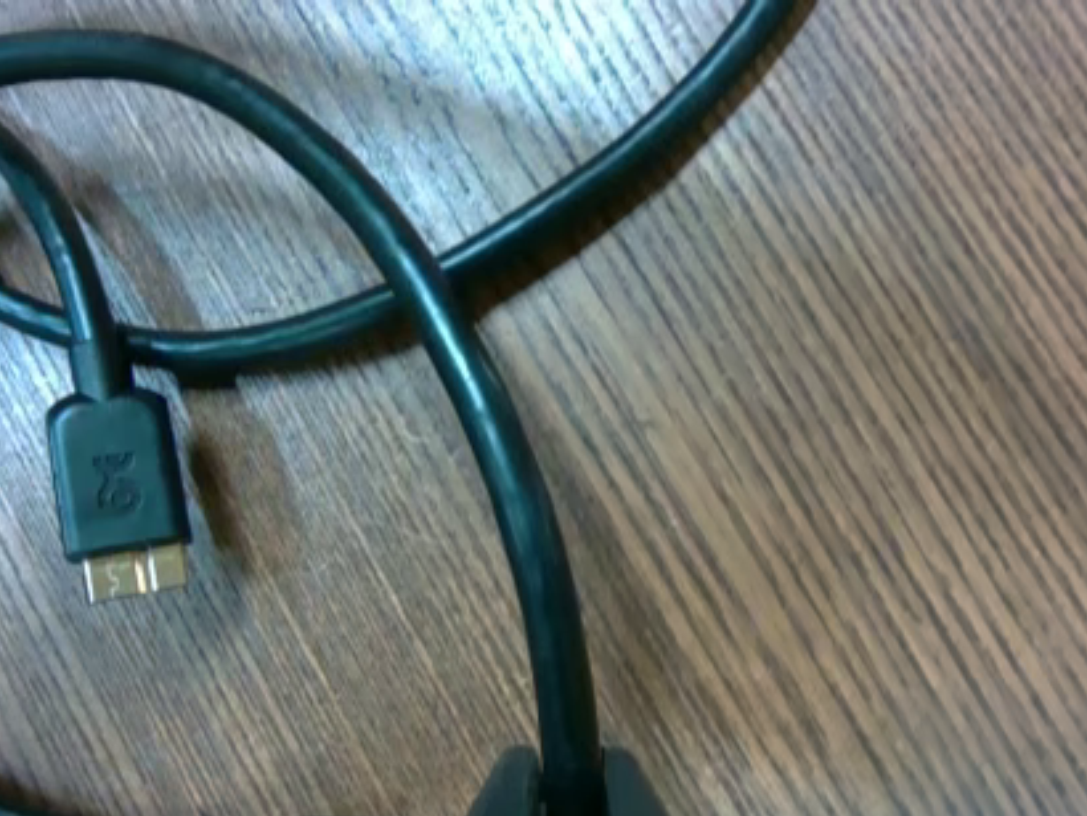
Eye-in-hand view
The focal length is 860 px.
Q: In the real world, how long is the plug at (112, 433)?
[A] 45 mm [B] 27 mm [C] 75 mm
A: [B] 27 mm
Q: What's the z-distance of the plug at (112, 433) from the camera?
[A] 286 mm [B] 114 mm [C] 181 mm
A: [B] 114 mm
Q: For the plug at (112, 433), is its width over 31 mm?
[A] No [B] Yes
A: [A] No
